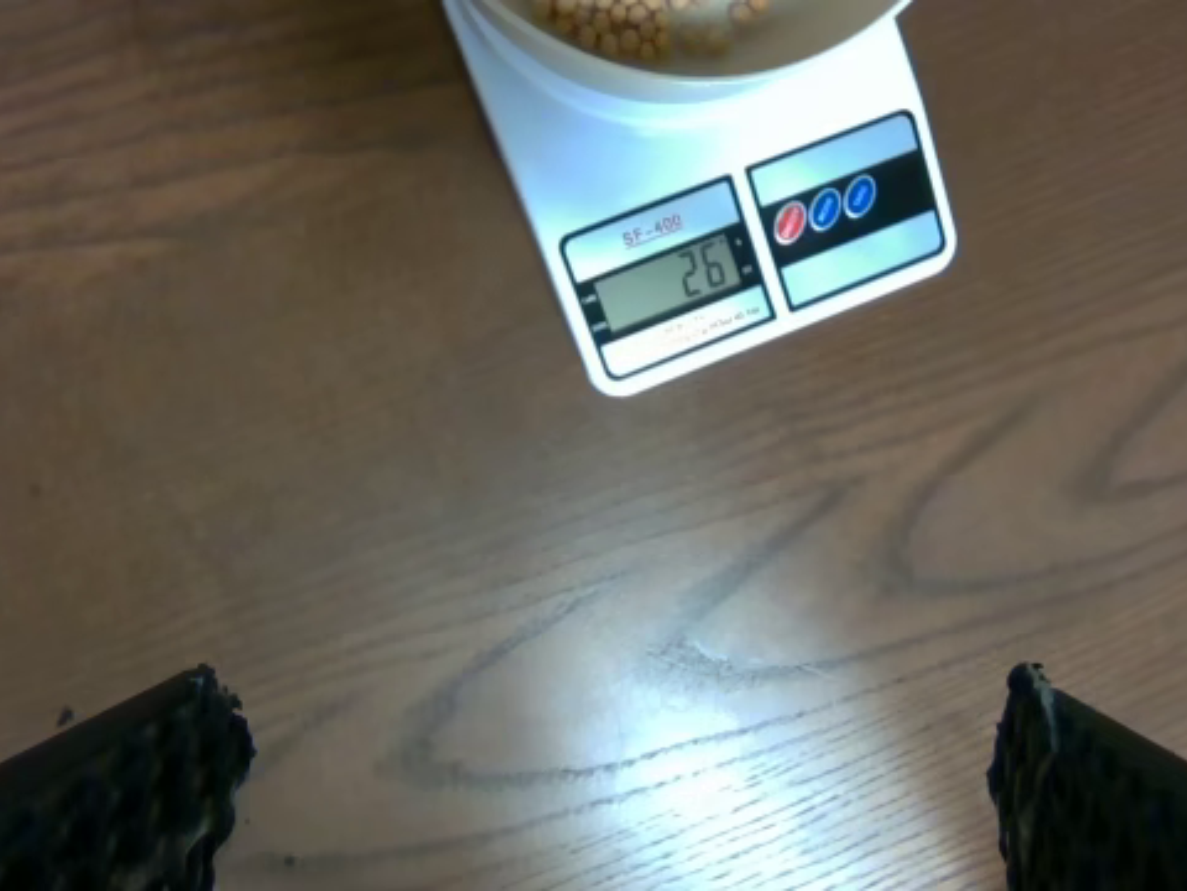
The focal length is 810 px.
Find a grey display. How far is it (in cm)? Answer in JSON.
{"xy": [688, 273], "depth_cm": 29.2}
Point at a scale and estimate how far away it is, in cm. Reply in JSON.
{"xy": [738, 211], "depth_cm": 29.1}
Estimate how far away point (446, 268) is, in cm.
29.9
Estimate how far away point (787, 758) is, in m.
0.331
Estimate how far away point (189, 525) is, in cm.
29.6
